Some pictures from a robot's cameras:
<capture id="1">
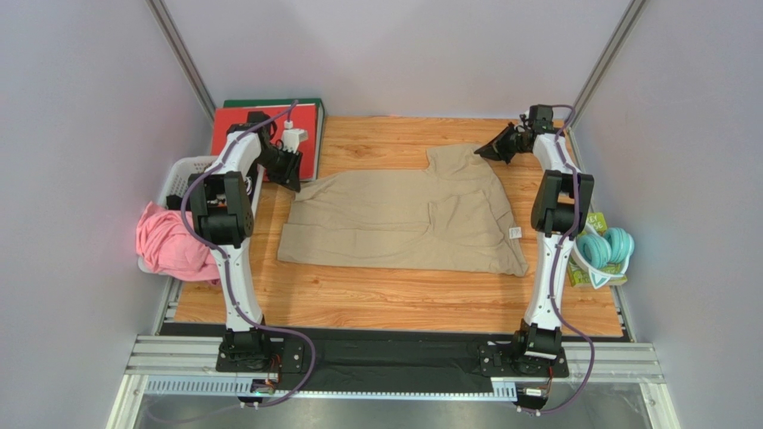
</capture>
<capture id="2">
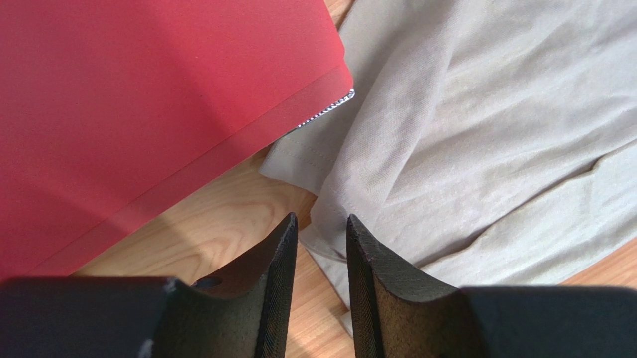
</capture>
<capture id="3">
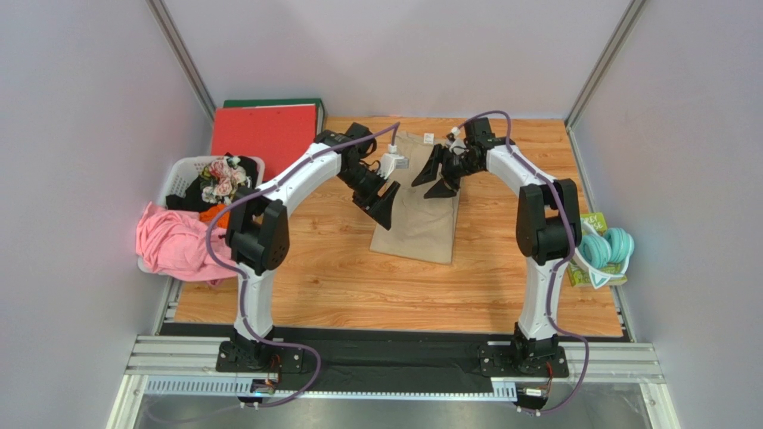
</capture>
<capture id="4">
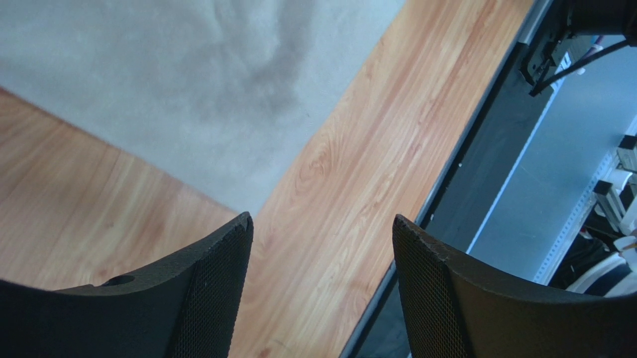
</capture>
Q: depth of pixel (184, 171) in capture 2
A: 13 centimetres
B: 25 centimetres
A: A
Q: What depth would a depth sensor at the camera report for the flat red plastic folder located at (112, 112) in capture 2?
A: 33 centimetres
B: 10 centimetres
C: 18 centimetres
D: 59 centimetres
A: B
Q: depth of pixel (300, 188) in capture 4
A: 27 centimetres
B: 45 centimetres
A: A
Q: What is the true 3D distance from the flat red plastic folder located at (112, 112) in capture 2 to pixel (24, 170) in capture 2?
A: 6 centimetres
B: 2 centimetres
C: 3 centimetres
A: C
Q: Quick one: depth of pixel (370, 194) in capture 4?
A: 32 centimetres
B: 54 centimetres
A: A
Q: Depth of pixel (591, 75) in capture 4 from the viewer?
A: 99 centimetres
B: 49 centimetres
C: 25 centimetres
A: B
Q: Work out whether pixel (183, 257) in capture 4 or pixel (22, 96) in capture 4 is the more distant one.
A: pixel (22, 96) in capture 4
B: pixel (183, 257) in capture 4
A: A
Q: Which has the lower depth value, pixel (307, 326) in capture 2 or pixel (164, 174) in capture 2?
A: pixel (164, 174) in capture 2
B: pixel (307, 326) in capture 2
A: A
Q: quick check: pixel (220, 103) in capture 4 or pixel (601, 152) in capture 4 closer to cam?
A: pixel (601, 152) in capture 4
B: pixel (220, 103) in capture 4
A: B
